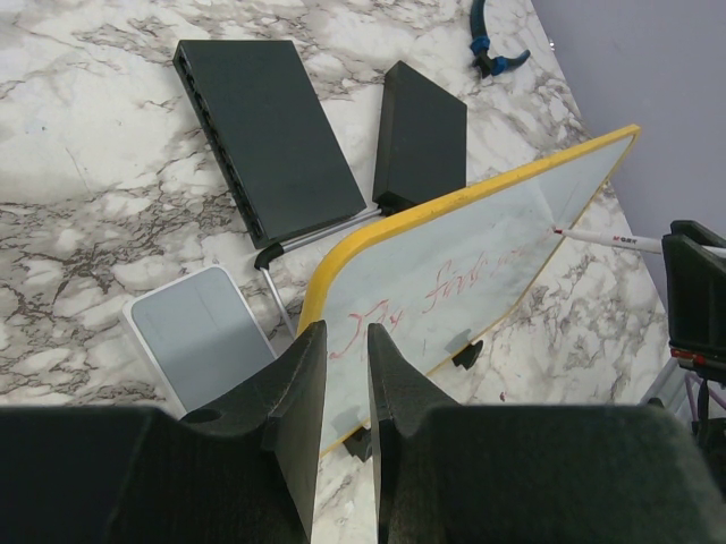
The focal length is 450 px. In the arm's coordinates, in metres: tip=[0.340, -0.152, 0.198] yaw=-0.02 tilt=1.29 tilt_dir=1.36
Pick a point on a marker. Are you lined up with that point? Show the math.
Marker: at (631, 243)
Where the gripper would land if lowered vertically: (202, 387)
Error right in the image ≈ 0.216 m
Error up in the image ≈ 0.089 m
Image right, in the arm's axes = (cos(yaw), sin(yaw)) = (cos(-0.02), sin(-0.02)) = (1.000, -0.020)
Image up, in the arm's axes = (-sin(yaw), cos(yaw)) = (0.020, 1.000)
Move = error right × image right + error up × image up = 0.216 × (1.000, -0.020) + 0.089 × (0.020, 1.000) = (0.218, 0.085) m
Target = tip + move = (0.340, -0.152) + (0.218, 0.085) = (0.558, -0.067) m
Distance to move = √(0.218² + 0.085²) = 0.234 m
Lined up (within 0.02 m)? 0.234 ≥ 0.02, so no
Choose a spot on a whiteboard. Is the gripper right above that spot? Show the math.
Whiteboard: at (437, 274)
Where the gripper would land if lowered vertically: (202, 387)
Error right in the image ≈ 0.064 m
Error up in the image ≈ 0.042 m
Image right, in the arm's axes = (cos(yaw), sin(yaw)) = (cos(-0.02), sin(-0.02)) = (1.000, -0.020)
Image up, in the arm's axes = (-sin(yaw), cos(yaw)) = (0.020, 1.000)
Move = error right × image right + error up × image up = 0.064 × (1.000, -0.020) + 0.042 × (0.020, 1.000) = (0.065, 0.041) m
Target = tip + move = (0.340, -0.152) + (0.065, 0.041) = (0.405, -0.111) m
Distance to move = √(0.065² + 0.041²) = 0.077 m
Lined up (within 0.02 m)? 0.077 ≥ 0.02, so no
